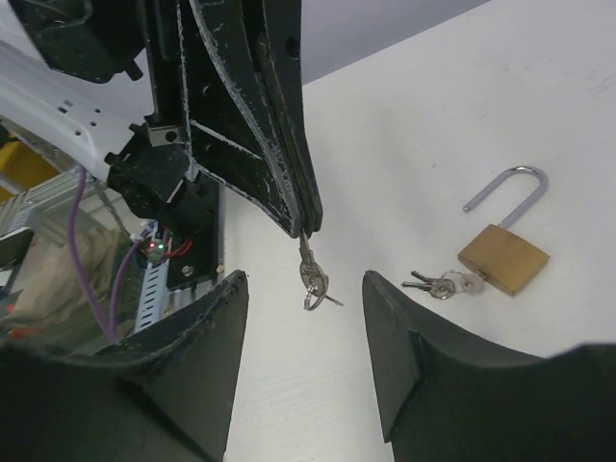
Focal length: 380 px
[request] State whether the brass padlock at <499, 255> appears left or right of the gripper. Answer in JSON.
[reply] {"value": "right"}
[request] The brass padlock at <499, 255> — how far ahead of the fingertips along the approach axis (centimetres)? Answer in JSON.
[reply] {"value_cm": 10.7}
